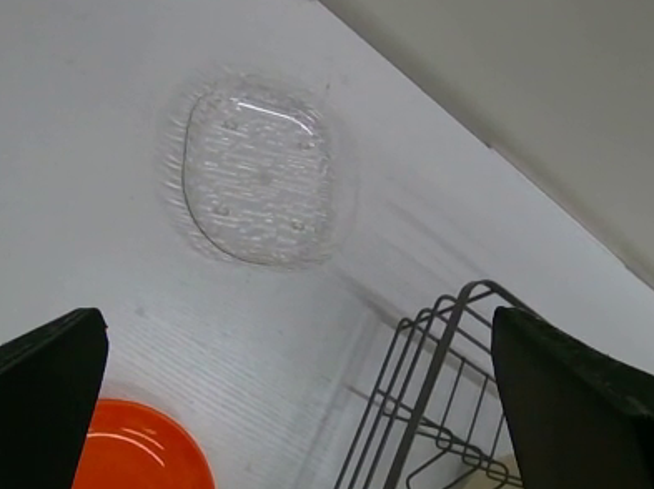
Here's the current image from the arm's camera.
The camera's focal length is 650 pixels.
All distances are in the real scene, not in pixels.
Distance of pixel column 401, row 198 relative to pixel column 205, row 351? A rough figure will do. About 22 cm.
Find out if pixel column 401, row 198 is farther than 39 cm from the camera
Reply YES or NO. YES.
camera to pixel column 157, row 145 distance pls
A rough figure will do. About 45 cm.
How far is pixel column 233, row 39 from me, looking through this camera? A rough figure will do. About 50 cm.
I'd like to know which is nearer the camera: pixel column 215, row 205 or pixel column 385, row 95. Pixel column 215, row 205.
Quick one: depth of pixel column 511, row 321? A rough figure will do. About 14 cm.
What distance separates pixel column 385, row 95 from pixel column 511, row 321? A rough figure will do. About 46 cm.
